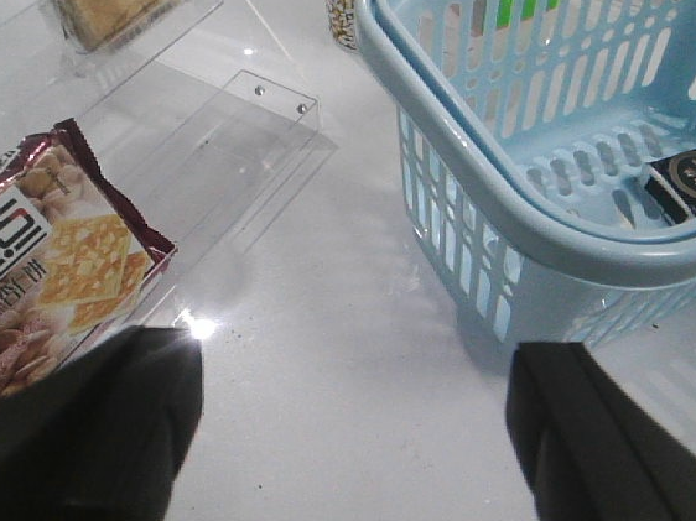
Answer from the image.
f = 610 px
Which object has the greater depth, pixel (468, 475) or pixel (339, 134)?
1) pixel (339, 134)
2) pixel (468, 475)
1)
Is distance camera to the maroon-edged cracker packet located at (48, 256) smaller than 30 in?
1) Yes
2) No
1)
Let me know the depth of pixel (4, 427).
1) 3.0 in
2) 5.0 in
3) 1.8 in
1)
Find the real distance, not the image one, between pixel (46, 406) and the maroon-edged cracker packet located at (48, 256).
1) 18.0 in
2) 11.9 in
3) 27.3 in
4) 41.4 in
2)
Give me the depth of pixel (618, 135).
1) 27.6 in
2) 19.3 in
2)
